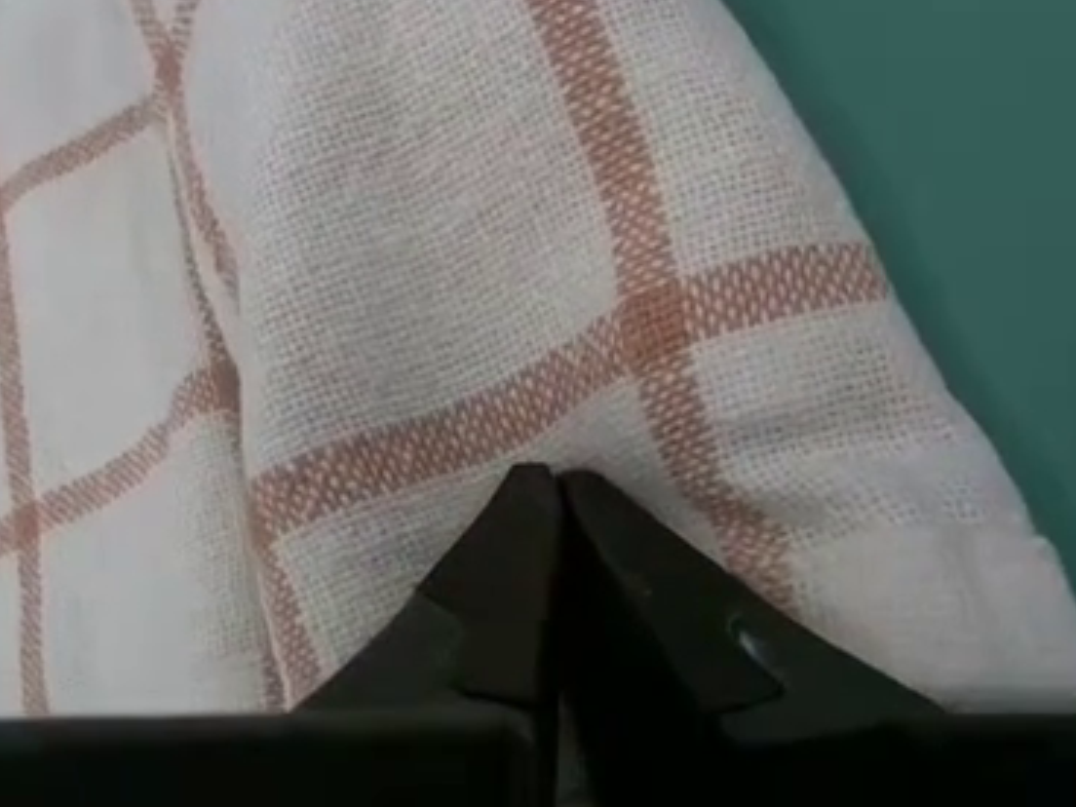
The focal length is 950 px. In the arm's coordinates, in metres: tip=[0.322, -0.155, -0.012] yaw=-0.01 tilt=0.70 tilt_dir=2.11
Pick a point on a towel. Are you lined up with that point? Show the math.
Towel: at (495, 381)
Where the gripper would land if lowered vertically: (587, 527)
Error right in the picture ≈ -0.005 m
Error up in the picture ≈ 0.016 m
Picture right, in the arm's axes = (cos(yaw), sin(yaw)) = (cos(-0.01), sin(-0.01)) = (1.000, -0.010)
Picture up, in the arm's axes = (-sin(yaw), cos(yaw)) = (0.010, 1.000)
Move = error right × picture right + error up × picture up = -0.005 × (1.000, -0.010) + 0.016 × (0.010, 1.000) = (-0.005, 0.016) m
Target = tip + move = (0.322, -0.155) + (-0.005, 0.016) = (0.317, -0.139) m
Length of the move = √((-0.005)² + 0.016²) = 0.017 m
Lined up (within 0.02 m)? 0.017 < 0.02, so yes
